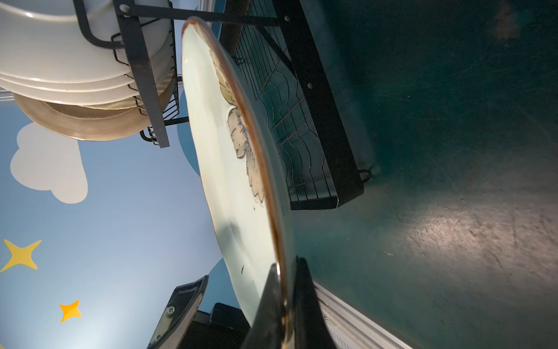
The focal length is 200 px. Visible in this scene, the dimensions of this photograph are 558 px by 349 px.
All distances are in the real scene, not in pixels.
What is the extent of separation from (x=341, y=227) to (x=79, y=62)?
39.8 centimetres

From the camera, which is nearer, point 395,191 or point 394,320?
point 395,191

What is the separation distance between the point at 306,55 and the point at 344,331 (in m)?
0.517

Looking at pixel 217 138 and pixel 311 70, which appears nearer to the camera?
pixel 217 138

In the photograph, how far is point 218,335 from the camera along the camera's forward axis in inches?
7.77

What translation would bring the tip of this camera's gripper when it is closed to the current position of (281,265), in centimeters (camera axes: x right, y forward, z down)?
(0.1, -2.8, -1.7)

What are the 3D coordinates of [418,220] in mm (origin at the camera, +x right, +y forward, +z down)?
(164, 232, 67)

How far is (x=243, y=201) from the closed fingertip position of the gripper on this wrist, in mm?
59

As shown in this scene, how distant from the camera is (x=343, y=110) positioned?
0.289 m

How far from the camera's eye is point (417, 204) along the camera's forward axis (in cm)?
22.8

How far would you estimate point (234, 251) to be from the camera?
169 millimetres

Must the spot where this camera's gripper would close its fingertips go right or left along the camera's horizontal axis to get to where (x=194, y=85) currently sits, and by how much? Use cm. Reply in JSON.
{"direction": "left", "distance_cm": 6.4}

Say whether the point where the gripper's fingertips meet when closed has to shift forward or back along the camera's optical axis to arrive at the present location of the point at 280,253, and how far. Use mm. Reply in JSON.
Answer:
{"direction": "back", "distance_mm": 28}

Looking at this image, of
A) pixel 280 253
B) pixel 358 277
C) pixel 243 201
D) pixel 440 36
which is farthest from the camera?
pixel 358 277

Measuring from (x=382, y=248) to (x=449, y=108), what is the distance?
19.7 cm

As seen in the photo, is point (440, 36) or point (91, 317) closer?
point (440, 36)

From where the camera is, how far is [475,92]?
0.539ft

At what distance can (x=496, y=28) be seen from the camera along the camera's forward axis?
14.6 centimetres

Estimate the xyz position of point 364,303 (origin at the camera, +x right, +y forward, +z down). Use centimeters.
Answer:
(15.2, 35.4, 24.4)

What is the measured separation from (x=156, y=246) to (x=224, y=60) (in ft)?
2.757

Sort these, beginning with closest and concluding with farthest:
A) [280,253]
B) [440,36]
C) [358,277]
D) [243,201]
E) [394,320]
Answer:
[280,253] → [243,201] → [440,36] → [394,320] → [358,277]

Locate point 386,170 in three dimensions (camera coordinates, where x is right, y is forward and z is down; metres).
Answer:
(0.137, 0.252, 0.013)

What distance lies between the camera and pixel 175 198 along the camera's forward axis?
763 mm

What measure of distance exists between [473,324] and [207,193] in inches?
12.25

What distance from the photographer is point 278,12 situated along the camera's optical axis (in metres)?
0.265

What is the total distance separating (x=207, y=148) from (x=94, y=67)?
13.2 centimetres

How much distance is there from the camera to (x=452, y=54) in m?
0.171
